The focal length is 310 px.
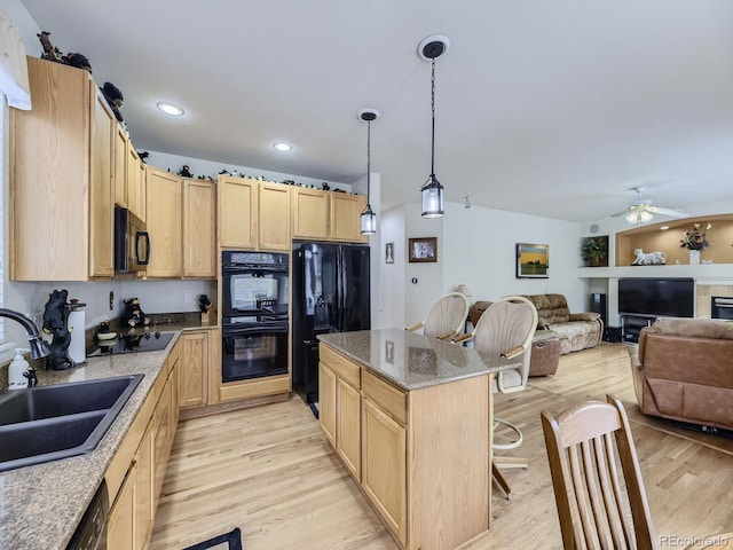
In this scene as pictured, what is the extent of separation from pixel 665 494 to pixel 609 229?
22.2 ft

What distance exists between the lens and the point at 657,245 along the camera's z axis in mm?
6926

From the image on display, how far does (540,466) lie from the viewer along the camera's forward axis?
2275 millimetres

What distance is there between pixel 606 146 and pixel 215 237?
4.23 metres

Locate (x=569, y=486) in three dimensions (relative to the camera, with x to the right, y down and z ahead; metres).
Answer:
(0.50, 0.52, 0.78)

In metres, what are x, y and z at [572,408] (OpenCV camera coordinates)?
(0.55, 0.36, 0.85)

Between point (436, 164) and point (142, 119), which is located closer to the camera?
point (142, 119)

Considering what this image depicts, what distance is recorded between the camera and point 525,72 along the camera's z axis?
2.11m

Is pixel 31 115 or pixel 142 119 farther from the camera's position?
pixel 142 119

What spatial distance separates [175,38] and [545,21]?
2.04 meters

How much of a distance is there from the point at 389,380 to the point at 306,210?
99.4 inches

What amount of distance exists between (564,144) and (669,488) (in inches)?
120

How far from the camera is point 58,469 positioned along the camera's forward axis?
88cm

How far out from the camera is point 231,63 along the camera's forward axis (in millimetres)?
1998

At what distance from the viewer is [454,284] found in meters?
5.80

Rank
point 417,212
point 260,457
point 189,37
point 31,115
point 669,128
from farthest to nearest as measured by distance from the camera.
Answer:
point 417,212, point 669,128, point 260,457, point 189,37, point 31,115

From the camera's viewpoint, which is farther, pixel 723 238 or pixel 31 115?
pixel 723 238

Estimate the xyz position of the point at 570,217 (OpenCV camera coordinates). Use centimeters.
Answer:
(457, -129, 702)

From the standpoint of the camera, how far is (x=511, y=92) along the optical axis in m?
2.33

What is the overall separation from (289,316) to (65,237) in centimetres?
211

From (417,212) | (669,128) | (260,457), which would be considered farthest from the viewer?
(417,212)

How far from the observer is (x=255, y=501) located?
194 cm

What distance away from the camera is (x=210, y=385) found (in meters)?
3.09
